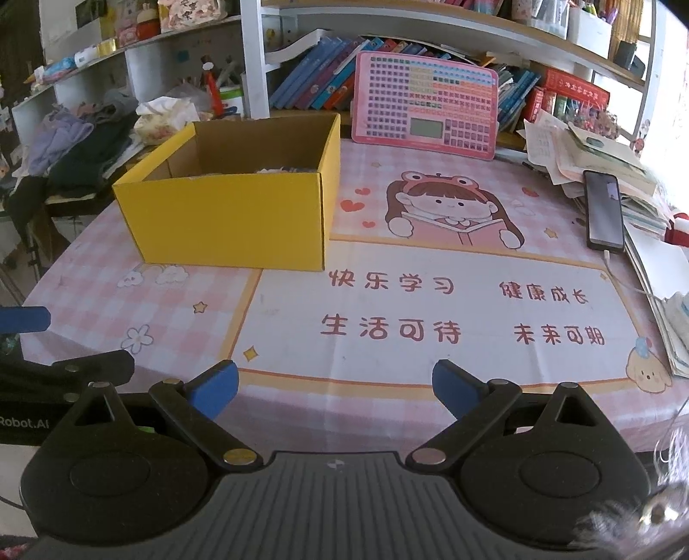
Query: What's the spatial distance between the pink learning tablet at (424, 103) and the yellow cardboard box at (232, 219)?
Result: Around 51.4 cm.
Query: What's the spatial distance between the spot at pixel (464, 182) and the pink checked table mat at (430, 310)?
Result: Around 32.4 cm.
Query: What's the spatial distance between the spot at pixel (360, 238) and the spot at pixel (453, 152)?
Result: Around 38.4 cm.
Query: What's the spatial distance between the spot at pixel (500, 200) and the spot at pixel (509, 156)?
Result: Around 25.1 cm.
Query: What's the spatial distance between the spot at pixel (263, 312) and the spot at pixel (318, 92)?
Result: Around 60.5 cm.
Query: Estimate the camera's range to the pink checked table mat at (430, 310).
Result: Depth: 31.6 cm.
